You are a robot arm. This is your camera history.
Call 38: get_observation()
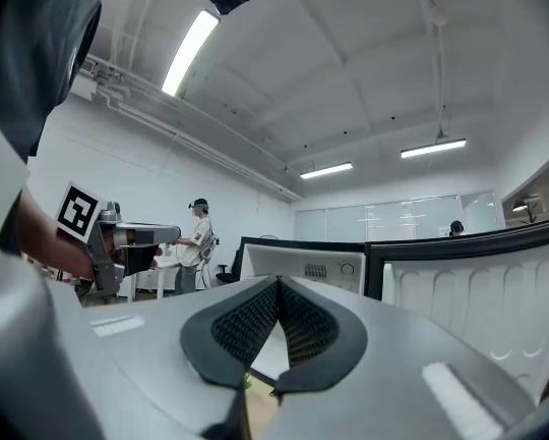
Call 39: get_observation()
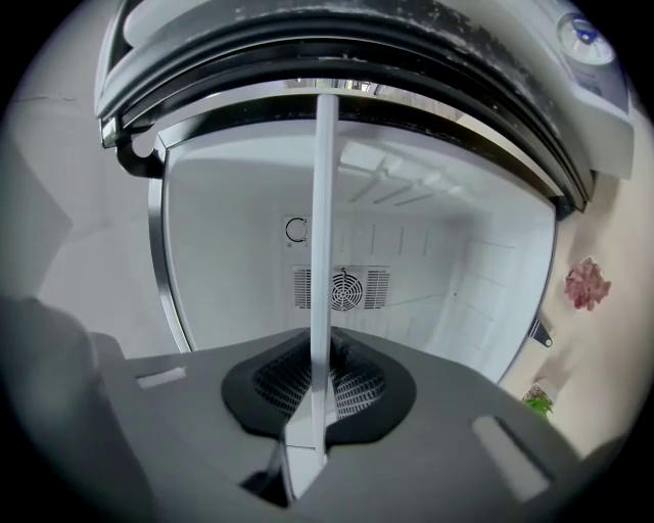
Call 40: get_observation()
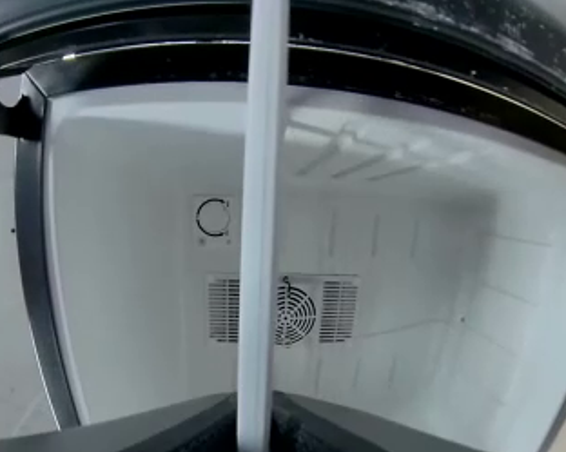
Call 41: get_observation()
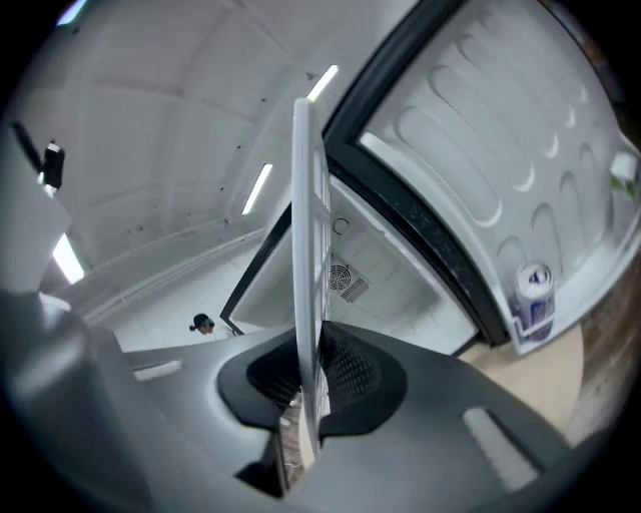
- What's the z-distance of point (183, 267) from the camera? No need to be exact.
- 2.3 m.
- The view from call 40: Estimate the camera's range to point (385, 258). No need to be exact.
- 0.4 m.
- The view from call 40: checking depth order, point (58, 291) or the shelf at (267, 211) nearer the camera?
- The shelf at (267, 211).
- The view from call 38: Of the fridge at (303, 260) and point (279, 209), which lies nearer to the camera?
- The fridge at (303, 260).
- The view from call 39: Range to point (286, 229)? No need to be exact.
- 0.3 m.
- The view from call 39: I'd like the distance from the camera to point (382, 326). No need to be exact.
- 0.3 m.
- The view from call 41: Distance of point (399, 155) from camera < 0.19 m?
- Yes.
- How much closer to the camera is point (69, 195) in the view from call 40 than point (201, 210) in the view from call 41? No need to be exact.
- 2.9 m.
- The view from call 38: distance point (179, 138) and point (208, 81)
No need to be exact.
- 1.2 m.
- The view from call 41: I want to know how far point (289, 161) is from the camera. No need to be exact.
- 3.9 m.
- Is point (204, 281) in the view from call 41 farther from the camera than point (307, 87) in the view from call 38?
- Yes.
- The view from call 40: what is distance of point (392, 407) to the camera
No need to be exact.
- 0.4 m.
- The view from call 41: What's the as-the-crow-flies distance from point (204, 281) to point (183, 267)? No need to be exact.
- 0.6 m.
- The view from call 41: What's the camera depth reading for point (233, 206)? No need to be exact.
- 3.9 m.
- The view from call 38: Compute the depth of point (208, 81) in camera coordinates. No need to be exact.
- 2.1 m.
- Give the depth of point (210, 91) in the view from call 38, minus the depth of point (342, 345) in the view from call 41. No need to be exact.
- 2.3 m.
